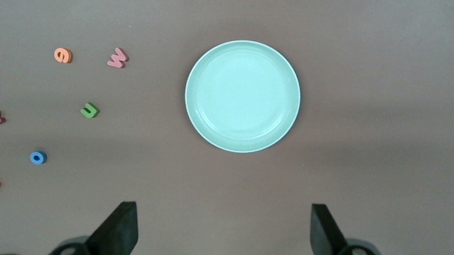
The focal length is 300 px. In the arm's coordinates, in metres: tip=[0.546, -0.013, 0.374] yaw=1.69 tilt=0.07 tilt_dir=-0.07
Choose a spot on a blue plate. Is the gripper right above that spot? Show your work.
Blue plate: pixel (243, 88)
Spot straight below the gripper: (240, 97)
Error right in the picture ≈ 0.004 m
Error up in the picture ≈ 0.017 m
Picture right, in the arm's axes = (cos(yaw), sin(yaw)) = (cos(1.69), sin(1.69)) = (-0.119, 0.993)
Picture up, in the arm's axes = (-sin(yaw), cos(yaw)) = (-0.993, -0.119)
Move = error right × picture right + error up × picture up = 0.004 × (-0.119, 0.993) + 0.017 × (-0.993, -0.119) = (-0.017, 0.002) m
Goal = tip + move = (0.546, -0.013) + (-0.017, 0.002) = (0.529, -0.011) m
Distance to move = √((-0.017)² + 0.002²) = 0.017 m
Lined up (within 0.02 m)? 0.017 < 0.02, so yes
